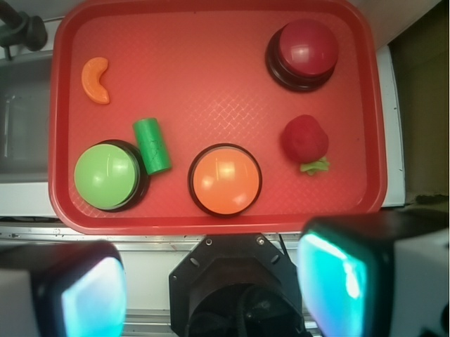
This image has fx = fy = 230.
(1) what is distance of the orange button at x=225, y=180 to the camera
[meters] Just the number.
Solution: 0.256
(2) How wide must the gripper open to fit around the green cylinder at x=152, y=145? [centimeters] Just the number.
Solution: 3.0
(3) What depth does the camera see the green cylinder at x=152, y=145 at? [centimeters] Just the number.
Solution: 27.1
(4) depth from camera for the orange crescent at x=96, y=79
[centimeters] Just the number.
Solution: 28.8
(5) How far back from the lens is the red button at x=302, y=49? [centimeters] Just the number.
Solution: 26.5
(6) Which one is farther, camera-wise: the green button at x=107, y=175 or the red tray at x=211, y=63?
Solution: red tray
